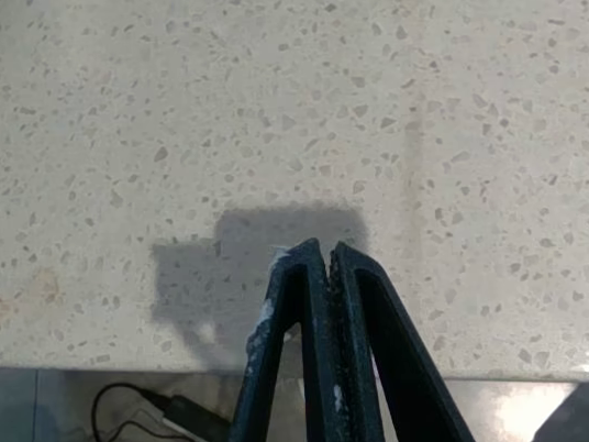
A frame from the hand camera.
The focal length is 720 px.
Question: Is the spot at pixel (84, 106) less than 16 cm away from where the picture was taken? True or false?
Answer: False.

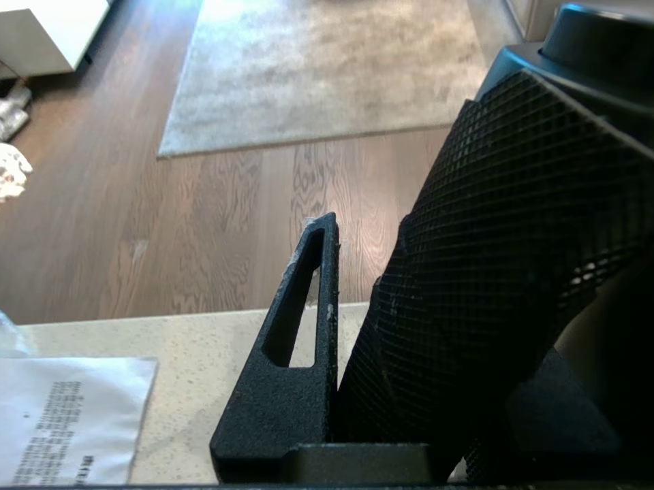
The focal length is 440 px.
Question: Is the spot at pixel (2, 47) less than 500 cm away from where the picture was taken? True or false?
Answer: True.

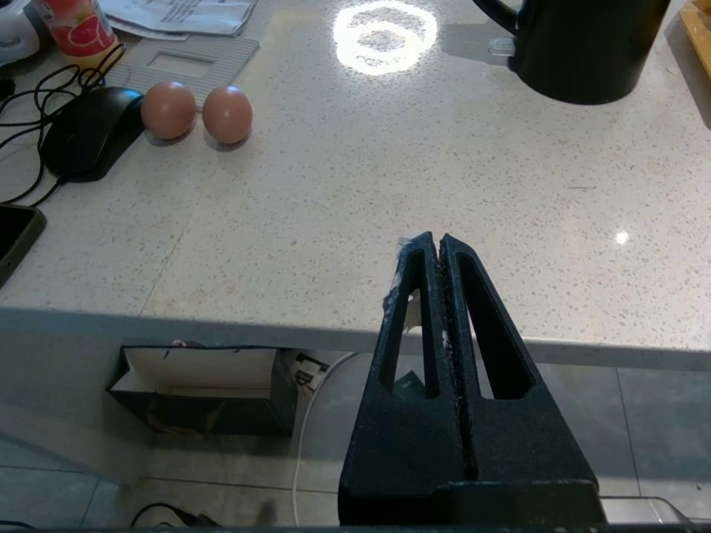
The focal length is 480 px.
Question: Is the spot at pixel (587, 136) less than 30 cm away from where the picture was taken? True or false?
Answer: False.

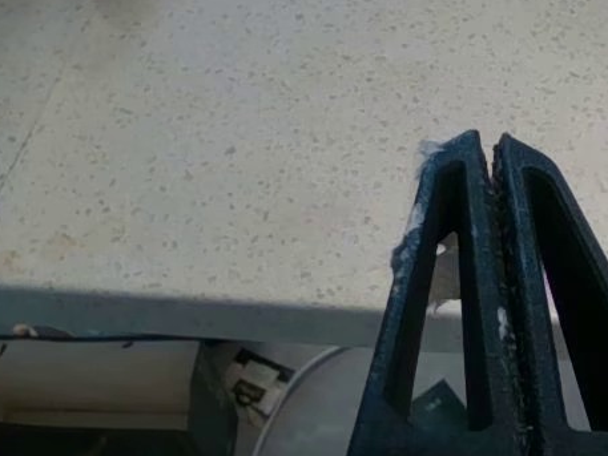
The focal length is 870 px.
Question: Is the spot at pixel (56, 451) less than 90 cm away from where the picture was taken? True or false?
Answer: False.

